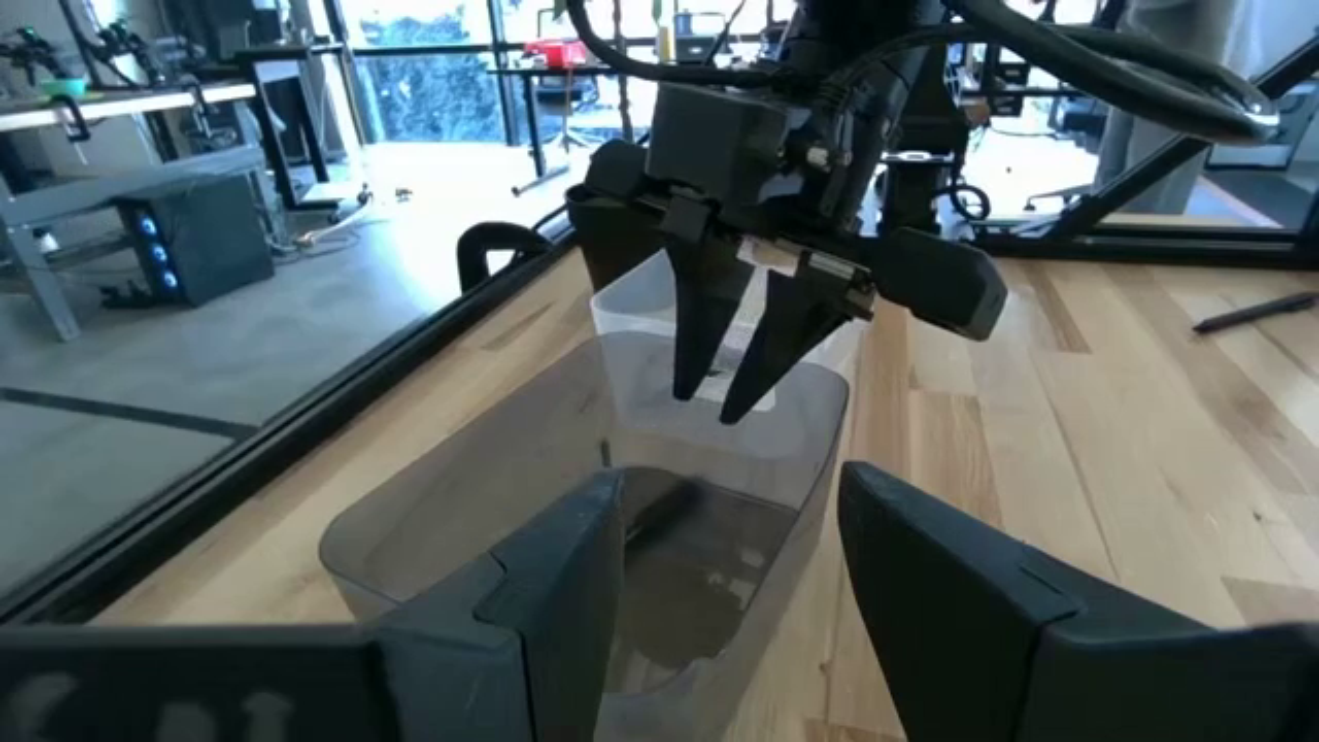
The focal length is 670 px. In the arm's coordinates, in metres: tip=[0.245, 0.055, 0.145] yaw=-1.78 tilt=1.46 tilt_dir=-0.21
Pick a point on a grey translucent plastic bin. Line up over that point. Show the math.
Grey translucent plastic bin: at (734, 481)
Where the gripper would land: below the image
Error right in the image ≈ 0.024 m
Error up in the image ≈ 0.214 m
Image right, in the arm's axes = (cos(yaw), sin(yaw)) = (cos(-1.78), sin(-1.78)) = (-0.208, -0.978)
Image up, in the arm's axes = (-sin(yaw), cos(yaw)) = (0.978, -0.208)
Move = error right × image right + error up × image up = 0.024 × (-0.208, -0.978) + 0.214 × (0.978, -0.208) = (0.204, -0.068) m
New position = tip + move = (0.245, 0.055) + (0.204, -0.068) = (0.449, -0.013) m
Distance to move = √(0.204² + (-0.068)²) = 0.215 m
Lined up before moving (within 0.02 m)? 0.215 ≥ 0.02, so no
